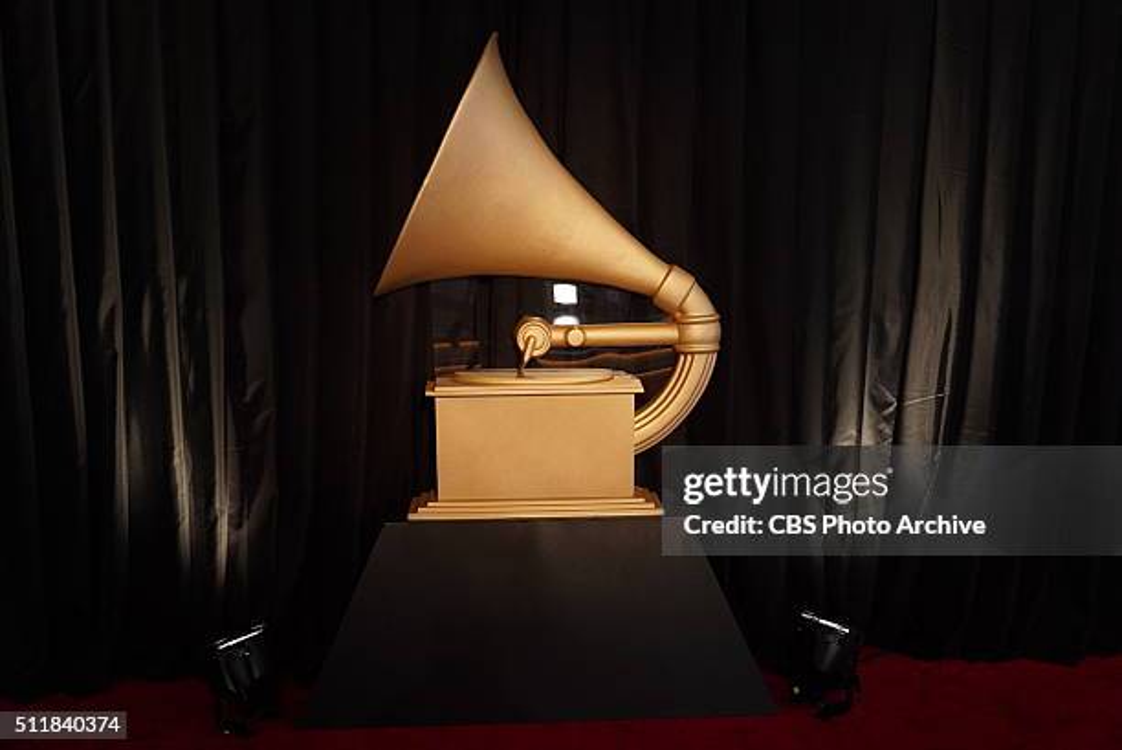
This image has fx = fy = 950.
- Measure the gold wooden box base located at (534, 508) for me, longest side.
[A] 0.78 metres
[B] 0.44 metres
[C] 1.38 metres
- [A]
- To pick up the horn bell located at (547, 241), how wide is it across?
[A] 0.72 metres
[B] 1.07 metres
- [A]
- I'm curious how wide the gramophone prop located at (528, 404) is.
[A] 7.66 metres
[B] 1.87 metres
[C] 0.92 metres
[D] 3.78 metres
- [C]
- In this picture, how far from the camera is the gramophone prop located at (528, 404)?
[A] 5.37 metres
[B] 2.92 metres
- [B]
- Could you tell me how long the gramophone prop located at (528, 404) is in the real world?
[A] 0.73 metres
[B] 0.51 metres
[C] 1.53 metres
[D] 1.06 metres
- [C]
